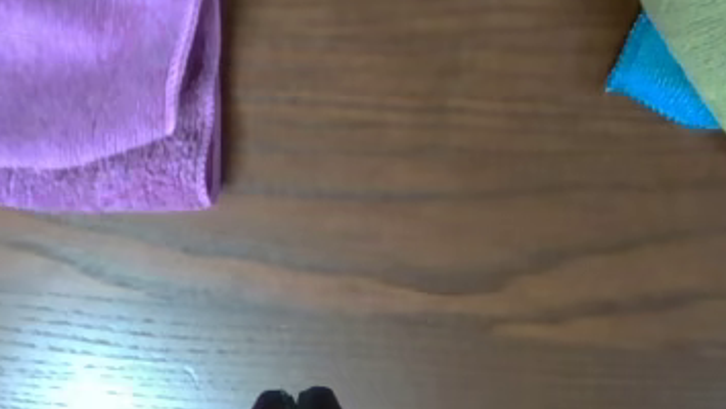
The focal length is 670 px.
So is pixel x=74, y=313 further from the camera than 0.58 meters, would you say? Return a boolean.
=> false
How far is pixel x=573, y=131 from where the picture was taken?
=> approx. 0.256 meters
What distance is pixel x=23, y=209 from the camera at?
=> approx. 0.256 meters
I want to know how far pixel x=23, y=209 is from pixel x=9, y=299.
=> approx. 0.038 meters
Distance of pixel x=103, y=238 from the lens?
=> approx. 0.257 meters
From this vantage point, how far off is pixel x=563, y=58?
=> approx. 0.253 meters
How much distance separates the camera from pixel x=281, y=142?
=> approx. 0.254 meters
